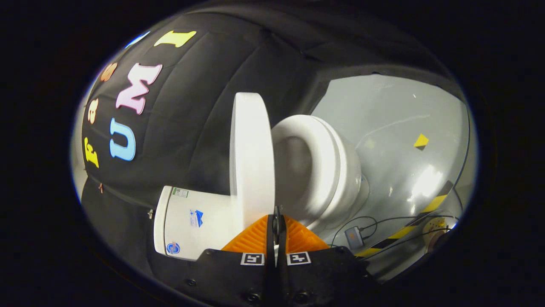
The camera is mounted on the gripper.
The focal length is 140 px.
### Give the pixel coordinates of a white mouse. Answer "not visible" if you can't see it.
not visible

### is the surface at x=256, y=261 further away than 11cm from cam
No.

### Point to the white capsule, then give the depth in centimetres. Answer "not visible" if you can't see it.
not visible

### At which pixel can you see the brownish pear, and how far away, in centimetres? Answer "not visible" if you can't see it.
not visible

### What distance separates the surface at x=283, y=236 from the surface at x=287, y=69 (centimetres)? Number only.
97

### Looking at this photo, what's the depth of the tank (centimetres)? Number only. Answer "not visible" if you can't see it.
38

